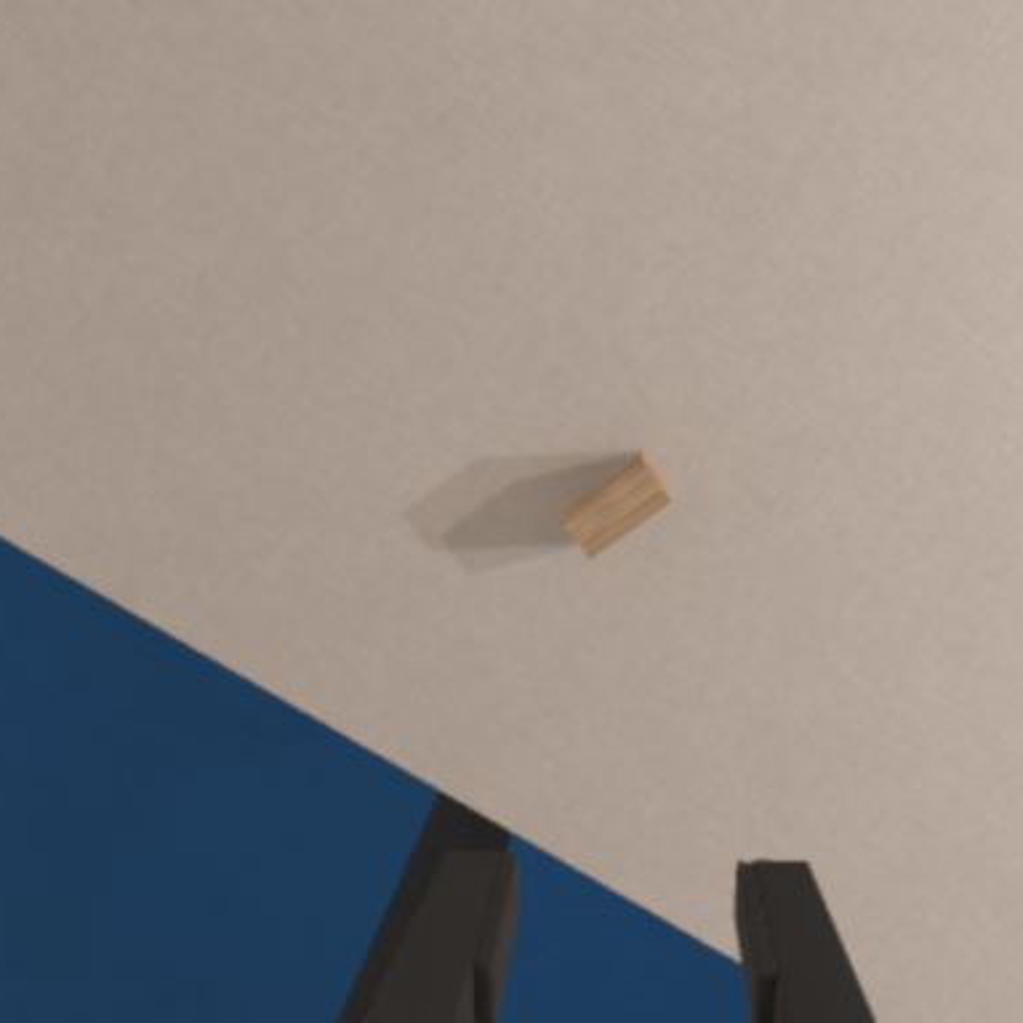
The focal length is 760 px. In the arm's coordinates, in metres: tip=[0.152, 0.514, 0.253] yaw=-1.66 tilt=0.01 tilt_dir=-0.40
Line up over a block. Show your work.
Block: at (616, 504)
Where the gripper would land: (633, 494)
Offset right in the picture ≈ -0.009 m
Offset up in the picture ≈ -0.006 m
Picture right, in the arm's axes = (cos(yaw), sin(yaw)) = (cos(-1.66), sin(-1.66)) = (-0.089, -0.996)
Picture up, in the arm's axes = (-sin(yaw), cos(yaw)) = (0.996, -0.089)
Move = offset right × picture right + offset up × picture up = -0.009 × (-0.089, -0.996) + (-0.006) × (0.996, -0.089) = (-0.005, 0.009) m
Target = tip + move = (0.152, 0.514) + (-0.005, 0.009) = (0.147, 0.523) m
Length of the move = √((-0.005)² + 0.009²) = 0.010 m
Lined up before the move (within 0.02 m)? 0.010 < 0.02, so yes
